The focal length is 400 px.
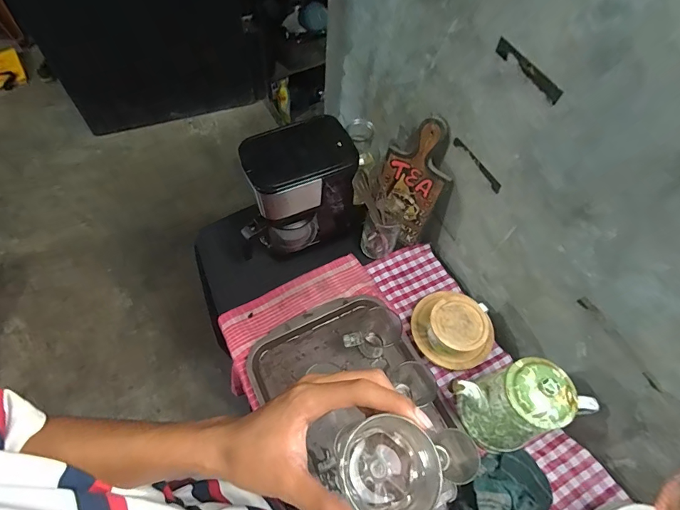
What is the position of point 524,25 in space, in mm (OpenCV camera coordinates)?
(236, -295, 527)

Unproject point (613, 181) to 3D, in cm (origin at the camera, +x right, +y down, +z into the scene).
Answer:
(33.0, -8.9, 50.3)

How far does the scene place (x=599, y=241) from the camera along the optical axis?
0.55 m

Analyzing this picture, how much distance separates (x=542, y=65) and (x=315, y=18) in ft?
7.12

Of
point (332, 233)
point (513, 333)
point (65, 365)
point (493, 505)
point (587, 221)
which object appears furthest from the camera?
point (65, 365)

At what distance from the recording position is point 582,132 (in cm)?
51.6

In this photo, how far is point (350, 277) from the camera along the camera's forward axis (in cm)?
87.5

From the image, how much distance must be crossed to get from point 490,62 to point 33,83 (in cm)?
236.6

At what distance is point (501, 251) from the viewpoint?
746 mm

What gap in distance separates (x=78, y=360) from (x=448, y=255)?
1.35 m

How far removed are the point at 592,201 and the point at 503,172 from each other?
0.505 feet

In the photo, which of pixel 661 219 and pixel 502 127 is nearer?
pixel 661 219

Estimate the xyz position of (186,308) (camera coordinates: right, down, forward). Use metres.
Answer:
(-0.678, 0.232, 1.707)

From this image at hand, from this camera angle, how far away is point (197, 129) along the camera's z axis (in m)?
2.08

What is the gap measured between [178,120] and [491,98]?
1837 millimetres

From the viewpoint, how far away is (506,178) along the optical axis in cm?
66.0

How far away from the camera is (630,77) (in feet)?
1.46

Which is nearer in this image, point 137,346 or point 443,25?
point 443,25

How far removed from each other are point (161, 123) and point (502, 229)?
6.238 feet

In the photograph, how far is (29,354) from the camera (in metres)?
1.40

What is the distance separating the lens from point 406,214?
0.87 m

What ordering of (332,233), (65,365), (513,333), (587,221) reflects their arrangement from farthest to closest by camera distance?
1. (65,365)
2. (332,233)
3. (513,333)
4. (587,221)

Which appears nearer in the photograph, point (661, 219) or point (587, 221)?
point (661, 219)
